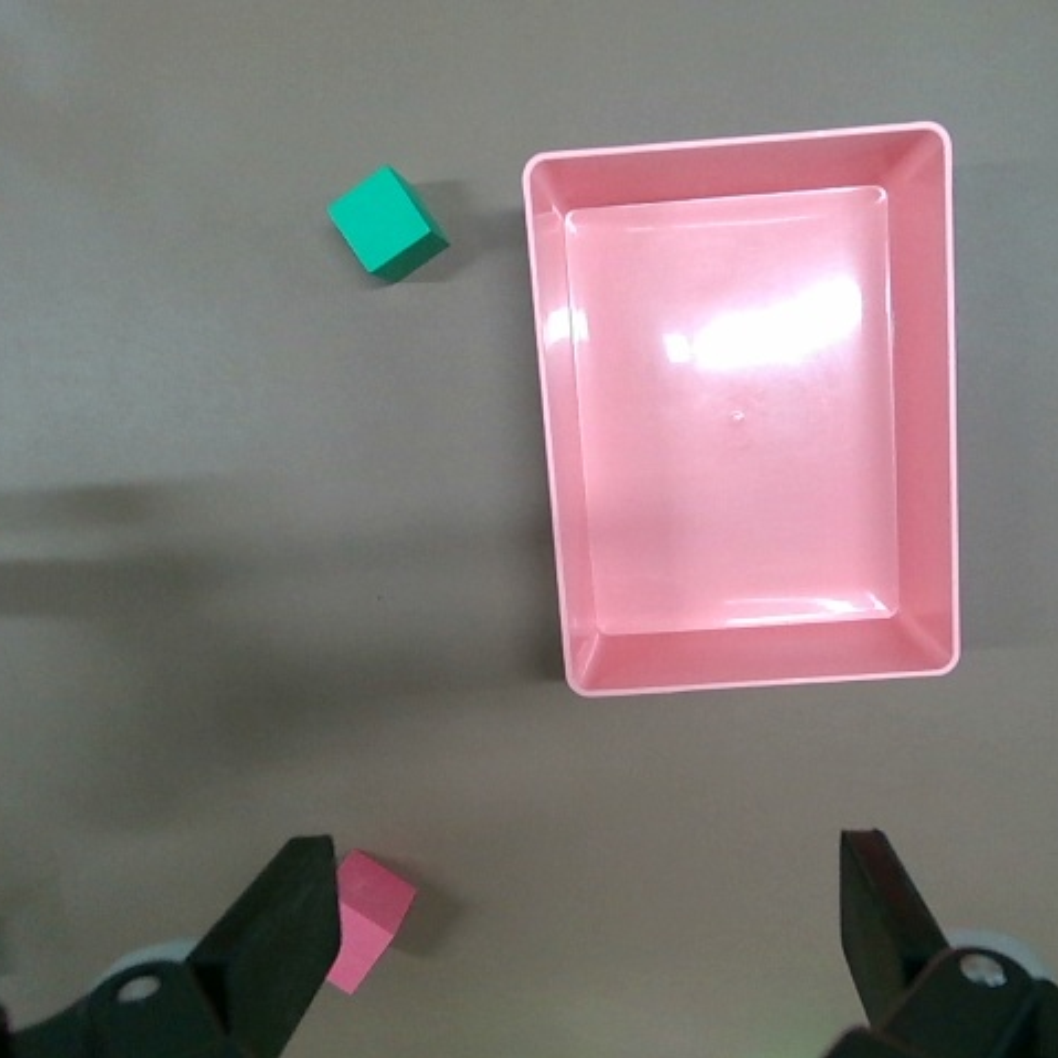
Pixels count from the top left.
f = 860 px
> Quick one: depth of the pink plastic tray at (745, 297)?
The camera is separated from the pink plastic tray at (745, 297) by 0.582m.
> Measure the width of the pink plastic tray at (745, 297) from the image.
The width of the pink plastic tray at (745, 297) is 0.243m.
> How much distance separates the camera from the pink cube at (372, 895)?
The distance between the lens and the pink cube at (372, 895) is 0.628m.
